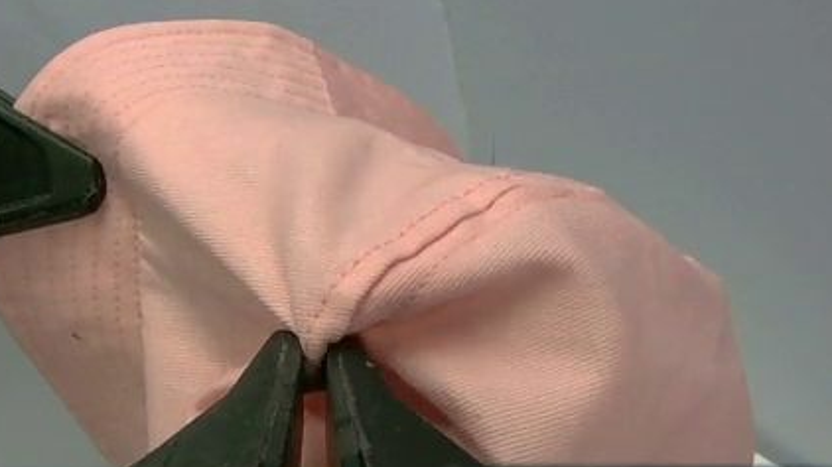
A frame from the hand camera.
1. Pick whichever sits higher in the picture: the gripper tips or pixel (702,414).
the gripper tips
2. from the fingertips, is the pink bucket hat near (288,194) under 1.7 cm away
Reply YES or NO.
NO
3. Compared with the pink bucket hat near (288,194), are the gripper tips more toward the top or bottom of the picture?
bottom
